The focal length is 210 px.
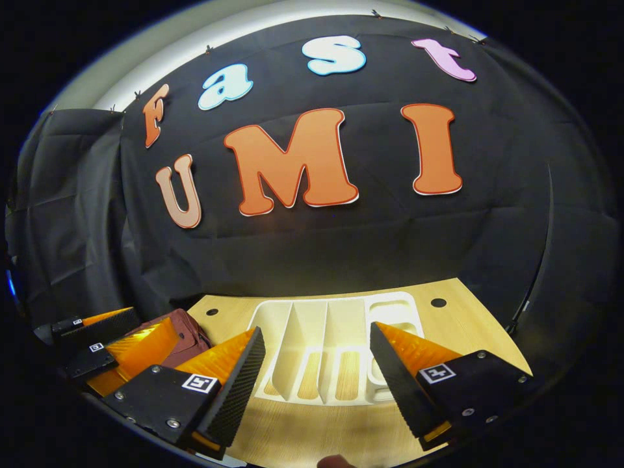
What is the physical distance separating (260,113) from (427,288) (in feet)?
3.041

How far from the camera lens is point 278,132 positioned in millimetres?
591

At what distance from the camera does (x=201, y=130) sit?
2.054ft

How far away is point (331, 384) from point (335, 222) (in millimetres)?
529

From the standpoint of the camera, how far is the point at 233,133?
0.603 meters

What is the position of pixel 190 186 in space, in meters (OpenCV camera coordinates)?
(-0.471, -0.212, 0.699)

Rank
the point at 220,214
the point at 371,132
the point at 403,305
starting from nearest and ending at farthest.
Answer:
the point at 403,305 < the point at 371,132 < the point at 220,214

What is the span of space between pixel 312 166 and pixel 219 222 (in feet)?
1.365

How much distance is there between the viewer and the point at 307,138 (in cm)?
57.4

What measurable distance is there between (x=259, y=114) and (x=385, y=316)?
0.755 meters

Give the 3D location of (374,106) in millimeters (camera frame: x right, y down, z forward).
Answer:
(192, -441, 507)

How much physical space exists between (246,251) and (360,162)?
1.745 ft

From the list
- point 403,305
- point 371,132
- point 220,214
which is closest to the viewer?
point 403,305

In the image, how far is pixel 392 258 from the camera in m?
0.684

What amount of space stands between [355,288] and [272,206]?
452 millimetres

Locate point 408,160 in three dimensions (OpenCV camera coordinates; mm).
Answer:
(291, -252, 548)

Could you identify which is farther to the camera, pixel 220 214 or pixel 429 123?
pixel 220 214

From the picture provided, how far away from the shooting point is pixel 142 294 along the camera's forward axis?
736 mm

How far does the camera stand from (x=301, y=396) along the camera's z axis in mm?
348

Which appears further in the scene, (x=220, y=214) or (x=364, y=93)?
(x=220, y=214)

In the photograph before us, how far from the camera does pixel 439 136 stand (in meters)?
0.497

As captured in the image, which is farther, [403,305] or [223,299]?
[223,299]

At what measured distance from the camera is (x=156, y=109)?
583 mm
